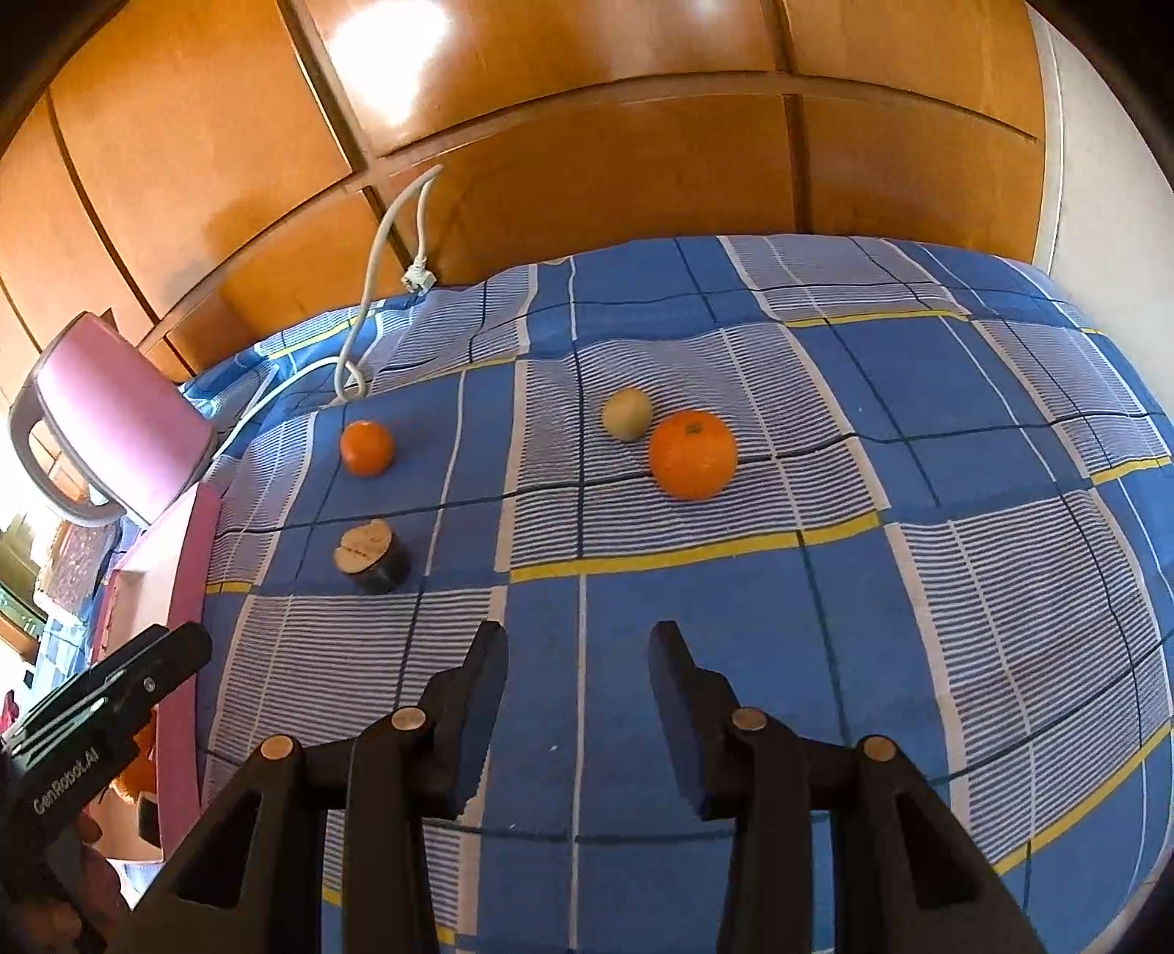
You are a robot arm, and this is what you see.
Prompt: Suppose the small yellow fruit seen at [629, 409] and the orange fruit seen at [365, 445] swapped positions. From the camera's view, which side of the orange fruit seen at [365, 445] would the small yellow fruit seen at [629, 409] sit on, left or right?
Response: Left

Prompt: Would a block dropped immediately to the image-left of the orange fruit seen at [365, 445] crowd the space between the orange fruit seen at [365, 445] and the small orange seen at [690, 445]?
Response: No

